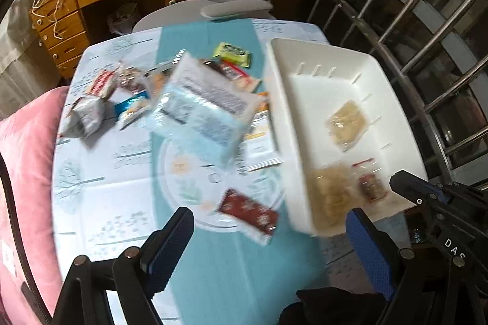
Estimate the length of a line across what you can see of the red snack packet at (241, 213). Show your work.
Actual span ~ 8.6 cm
Edges: (221, 202), (273, 230)
Span in the image = sqrt((273 - 221)**2 + (230 - 202)**2) = 59 px
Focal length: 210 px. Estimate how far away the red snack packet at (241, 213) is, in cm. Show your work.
Depth = focal length * actual span / span in the image = 210 * 8.6 / 59 = 30.6 cm
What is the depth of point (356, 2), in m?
0.491
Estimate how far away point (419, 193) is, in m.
0.143
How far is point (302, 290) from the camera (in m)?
0.249
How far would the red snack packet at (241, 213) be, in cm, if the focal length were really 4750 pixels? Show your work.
Depth = focal length * actual span / span in the image = 4750 * 8.6 / 59 = 692.4 cm
